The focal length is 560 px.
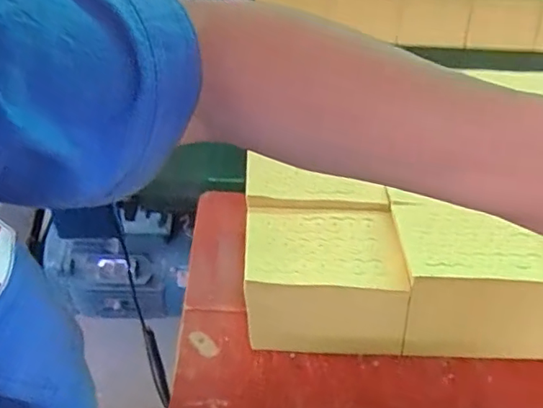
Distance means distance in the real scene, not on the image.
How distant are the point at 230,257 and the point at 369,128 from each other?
50.3cm

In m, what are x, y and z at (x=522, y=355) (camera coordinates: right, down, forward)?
(0.268, 0.162, 0.599)

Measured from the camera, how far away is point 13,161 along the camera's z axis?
0.27m

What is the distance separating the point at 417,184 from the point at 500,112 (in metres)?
0.05

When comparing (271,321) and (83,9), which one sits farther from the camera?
(271,321)

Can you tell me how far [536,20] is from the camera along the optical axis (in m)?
1.20

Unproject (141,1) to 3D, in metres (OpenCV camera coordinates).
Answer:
(-0.068, -0.106, 0.294)

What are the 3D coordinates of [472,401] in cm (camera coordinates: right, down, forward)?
(20.1, 19.7, 56.2)

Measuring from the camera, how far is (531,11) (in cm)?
118.4

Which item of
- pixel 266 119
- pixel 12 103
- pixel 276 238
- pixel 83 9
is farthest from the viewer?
pixel 276 238

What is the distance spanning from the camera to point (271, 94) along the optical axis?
0.30 m

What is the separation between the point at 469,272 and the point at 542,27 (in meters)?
0.89

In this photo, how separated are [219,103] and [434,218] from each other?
0.37m

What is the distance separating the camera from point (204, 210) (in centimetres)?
79.0

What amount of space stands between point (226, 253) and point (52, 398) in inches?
19.14

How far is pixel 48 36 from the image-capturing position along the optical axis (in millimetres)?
259

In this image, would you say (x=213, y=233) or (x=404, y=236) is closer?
(x=404, y=236)

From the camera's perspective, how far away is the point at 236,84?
0.31 m

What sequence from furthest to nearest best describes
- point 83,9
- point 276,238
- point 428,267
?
point 276,238 > point 428,267 > point 83,9

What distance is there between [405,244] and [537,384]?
0.668 ft

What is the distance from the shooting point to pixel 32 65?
25.6 cm

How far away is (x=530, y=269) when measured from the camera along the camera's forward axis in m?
0.55
